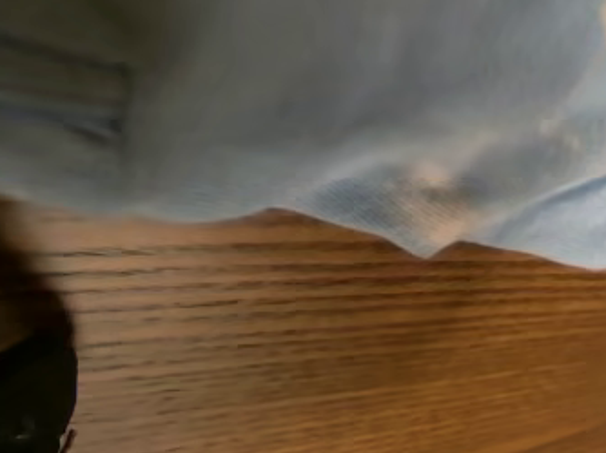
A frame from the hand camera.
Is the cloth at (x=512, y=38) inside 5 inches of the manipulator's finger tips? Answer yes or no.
Yes.
